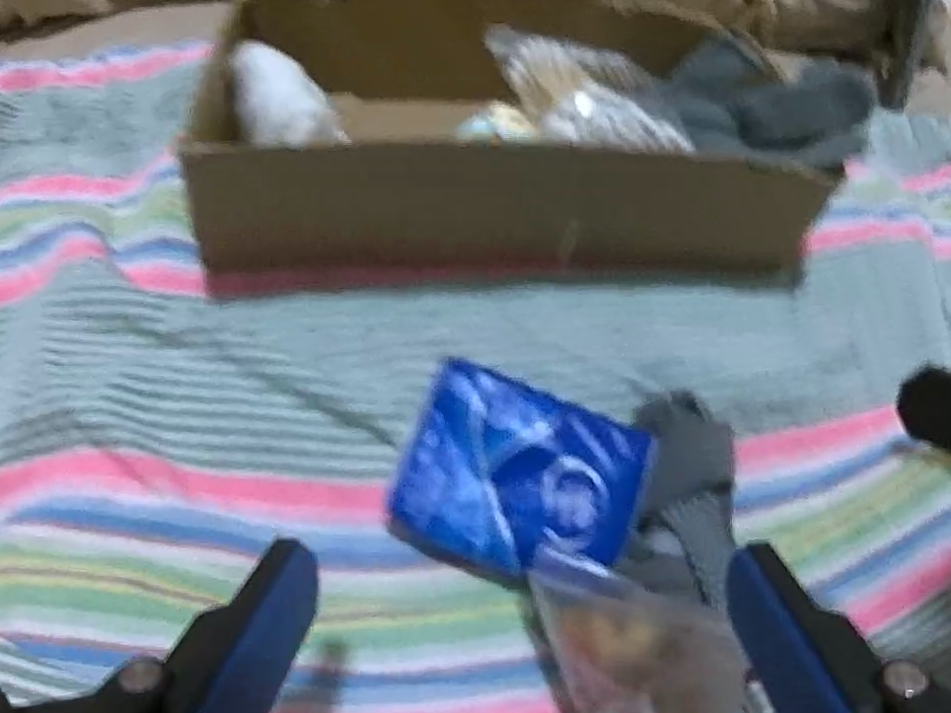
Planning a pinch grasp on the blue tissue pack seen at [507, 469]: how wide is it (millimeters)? 73
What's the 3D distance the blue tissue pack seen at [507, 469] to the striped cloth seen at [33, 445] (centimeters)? 16.3
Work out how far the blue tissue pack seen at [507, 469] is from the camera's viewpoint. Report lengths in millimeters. 189
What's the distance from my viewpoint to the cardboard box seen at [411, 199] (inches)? 8.0
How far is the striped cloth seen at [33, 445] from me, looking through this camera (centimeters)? 16.4
